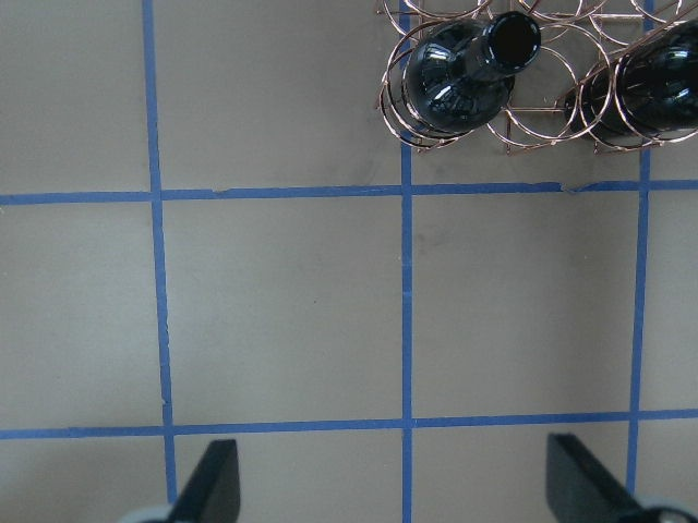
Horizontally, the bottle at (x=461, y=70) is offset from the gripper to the right.
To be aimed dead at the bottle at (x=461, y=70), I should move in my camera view up.
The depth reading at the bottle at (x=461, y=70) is 298mm.
